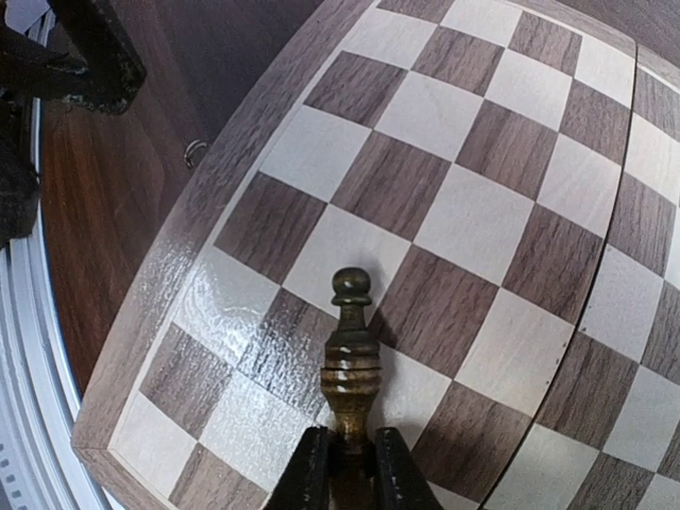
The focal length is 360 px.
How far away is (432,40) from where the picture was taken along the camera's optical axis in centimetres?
12.6

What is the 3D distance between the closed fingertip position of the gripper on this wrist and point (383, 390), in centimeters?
1.8

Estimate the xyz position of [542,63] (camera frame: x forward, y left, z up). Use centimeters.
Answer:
(11.6, -7.9, 7.5)

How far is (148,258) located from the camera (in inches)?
4.80

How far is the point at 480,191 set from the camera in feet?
0.35

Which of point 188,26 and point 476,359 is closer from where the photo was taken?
point 476,359

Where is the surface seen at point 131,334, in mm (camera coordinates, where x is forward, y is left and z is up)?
(116, 80, -31)

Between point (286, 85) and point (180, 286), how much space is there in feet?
0.28

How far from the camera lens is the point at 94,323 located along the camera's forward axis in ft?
0.48

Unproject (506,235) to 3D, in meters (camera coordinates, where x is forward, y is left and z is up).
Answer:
(0.104, -0.049, 0.005)

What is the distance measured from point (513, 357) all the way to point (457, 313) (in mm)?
22

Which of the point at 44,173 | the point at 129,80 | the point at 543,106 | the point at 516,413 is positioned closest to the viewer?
the point at 129,80

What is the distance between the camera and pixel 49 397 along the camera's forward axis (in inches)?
5.56

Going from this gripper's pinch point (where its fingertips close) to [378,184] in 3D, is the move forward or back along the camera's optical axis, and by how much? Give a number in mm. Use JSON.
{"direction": "forward", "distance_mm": 22}

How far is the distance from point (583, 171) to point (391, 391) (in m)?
0.10

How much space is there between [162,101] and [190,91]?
0.77 inches

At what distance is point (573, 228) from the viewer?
10.0 centimetres

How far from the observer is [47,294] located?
156mm

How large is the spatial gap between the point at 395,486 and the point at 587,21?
7.64 inches

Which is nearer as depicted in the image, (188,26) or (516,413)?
(516,413)

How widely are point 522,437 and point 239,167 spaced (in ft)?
0.42

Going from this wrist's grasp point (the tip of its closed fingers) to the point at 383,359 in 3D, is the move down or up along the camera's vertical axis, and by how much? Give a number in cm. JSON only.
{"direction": "up", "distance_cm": 2.3}

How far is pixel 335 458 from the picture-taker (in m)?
0.09

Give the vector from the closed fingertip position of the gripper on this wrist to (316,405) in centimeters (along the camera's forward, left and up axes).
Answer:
(0.8, 1.0, 0.9)

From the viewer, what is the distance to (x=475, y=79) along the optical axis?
11.8 cm

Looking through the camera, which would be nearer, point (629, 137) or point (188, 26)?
point (629, 137)

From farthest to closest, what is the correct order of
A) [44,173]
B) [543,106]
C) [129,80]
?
[44,173]
[543,106]
[129,80]
